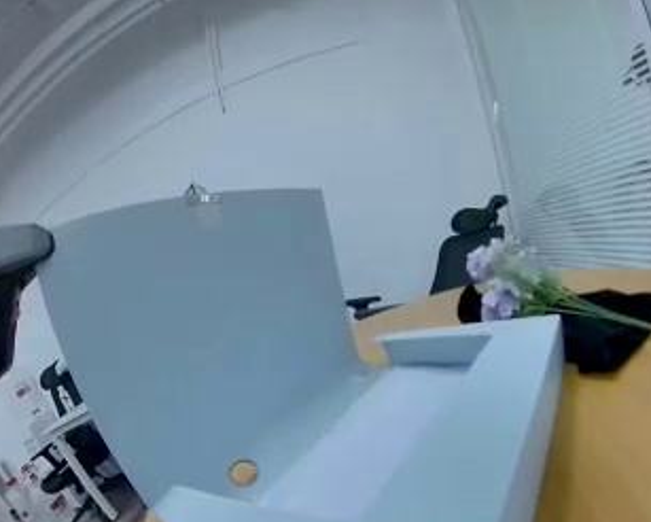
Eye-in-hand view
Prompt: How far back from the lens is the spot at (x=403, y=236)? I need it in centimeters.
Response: 175.0 cm

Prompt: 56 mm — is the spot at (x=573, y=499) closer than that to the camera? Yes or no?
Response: no

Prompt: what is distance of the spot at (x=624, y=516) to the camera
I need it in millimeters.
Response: 76 mm

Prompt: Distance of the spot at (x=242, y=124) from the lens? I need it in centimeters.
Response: 200.7 cm

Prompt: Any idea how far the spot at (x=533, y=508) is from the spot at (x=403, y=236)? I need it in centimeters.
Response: 169.0 cm

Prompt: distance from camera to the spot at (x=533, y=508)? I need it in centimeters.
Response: 11.0 cm

